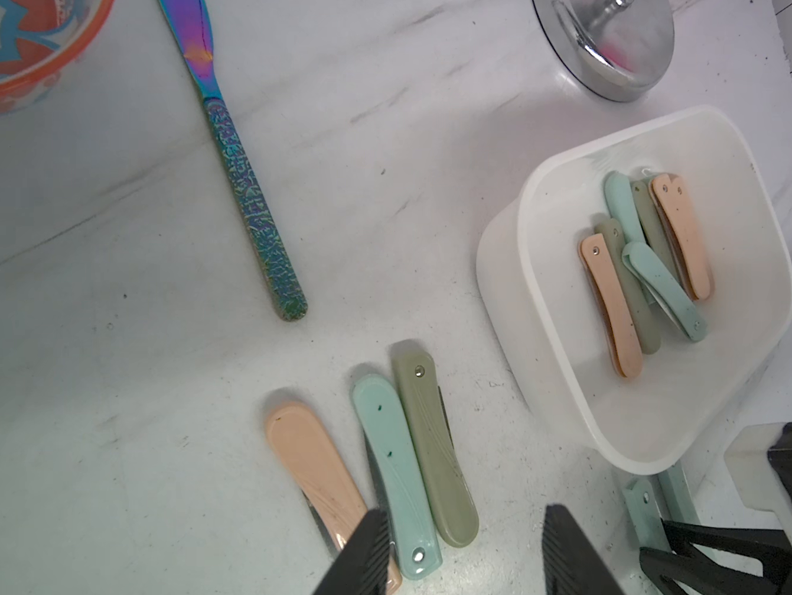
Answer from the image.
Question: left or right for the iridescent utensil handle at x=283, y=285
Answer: left

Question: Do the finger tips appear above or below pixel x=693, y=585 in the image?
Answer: above

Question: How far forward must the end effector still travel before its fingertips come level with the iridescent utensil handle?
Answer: 10.8 centimeters

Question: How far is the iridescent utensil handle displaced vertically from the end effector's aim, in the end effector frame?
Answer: up by 0.8 centimeters

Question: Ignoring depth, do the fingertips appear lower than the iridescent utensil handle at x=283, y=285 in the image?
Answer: yes

